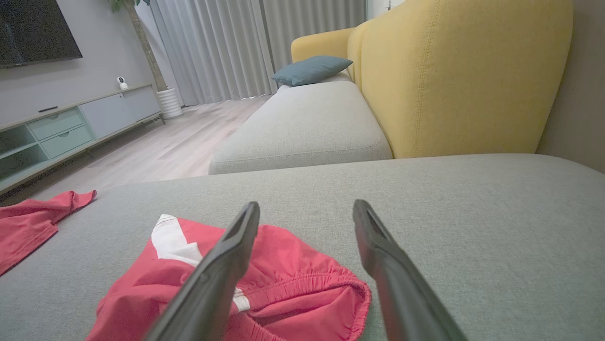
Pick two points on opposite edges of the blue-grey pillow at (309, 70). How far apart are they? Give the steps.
True size: about 51.6 cm
Opposite edges: (278, 81), (345, 58)
Apparent size = sqrt((345 - 278)^2 + (81 - 58)^2) = 71 px
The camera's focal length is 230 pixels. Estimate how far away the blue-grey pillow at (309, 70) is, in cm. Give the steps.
Distance = focal length * true size / apparent size = 230 * 51.6 / 71 = 167.2 cm
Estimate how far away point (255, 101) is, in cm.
337.4
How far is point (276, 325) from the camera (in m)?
0.191
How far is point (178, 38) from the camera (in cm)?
345.8
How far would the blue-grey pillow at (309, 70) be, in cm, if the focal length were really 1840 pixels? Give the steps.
Distance = focal length * true size / apparent size = 1840 * 51.6 / 71 = 1337.2 cm
